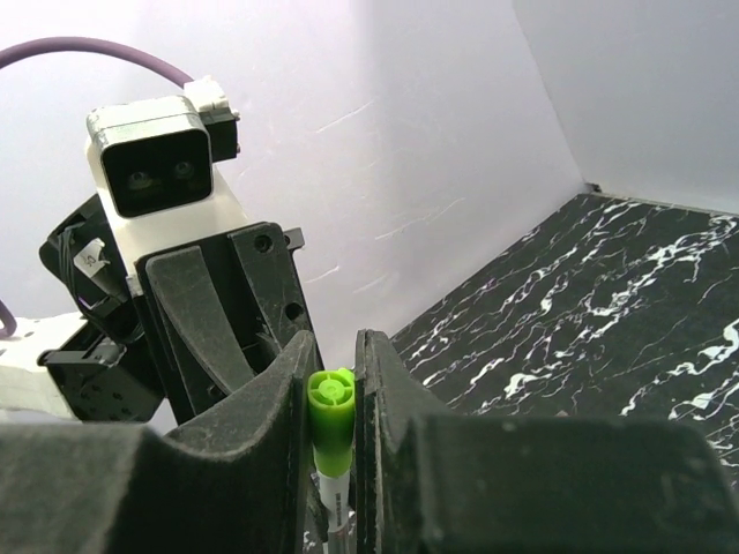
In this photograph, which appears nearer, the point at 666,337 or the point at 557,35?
the point at 666,337

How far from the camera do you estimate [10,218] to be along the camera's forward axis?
0.633m

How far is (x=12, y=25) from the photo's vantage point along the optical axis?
0.582 meters

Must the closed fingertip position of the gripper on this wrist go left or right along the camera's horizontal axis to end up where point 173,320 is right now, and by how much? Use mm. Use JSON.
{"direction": "left", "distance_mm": 66}

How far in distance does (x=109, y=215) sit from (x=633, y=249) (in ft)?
2.143

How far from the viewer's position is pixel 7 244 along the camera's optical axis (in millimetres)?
639

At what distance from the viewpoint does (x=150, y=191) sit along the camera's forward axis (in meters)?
0.207

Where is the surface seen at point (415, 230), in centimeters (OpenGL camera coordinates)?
(7.4, 7.6, -81.7)

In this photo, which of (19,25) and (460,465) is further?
(19,25)

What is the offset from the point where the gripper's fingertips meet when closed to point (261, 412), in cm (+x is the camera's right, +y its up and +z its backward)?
(-0.8, -0.4, 6.6)

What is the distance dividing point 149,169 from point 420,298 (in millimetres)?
666

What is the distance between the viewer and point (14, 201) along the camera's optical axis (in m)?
0.629

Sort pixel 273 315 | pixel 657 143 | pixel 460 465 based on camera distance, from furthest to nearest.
pixel 657 143, pixel 273 315, pixel 460 465

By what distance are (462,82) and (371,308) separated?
1.261 ft

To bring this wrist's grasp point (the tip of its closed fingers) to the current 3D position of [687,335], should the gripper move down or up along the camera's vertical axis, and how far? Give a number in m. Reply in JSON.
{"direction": "down", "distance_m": 0.042}

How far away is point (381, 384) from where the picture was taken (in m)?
0.095

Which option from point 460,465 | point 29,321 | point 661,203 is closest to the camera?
point 460,465

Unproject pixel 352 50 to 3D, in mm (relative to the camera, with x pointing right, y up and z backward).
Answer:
(-24, 322, -713)

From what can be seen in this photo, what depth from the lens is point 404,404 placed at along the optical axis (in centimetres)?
8.6

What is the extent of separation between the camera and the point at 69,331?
13.08 inches

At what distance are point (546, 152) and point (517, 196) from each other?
0.291ft

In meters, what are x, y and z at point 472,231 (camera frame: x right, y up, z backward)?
(0.175, 0.077, -0.852)

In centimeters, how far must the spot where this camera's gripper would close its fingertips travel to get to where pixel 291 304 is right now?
6.5

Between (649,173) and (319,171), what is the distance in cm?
49.2

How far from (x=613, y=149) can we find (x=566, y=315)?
0.314 m

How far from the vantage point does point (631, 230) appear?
0.707 m

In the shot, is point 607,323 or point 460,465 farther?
point 607,323
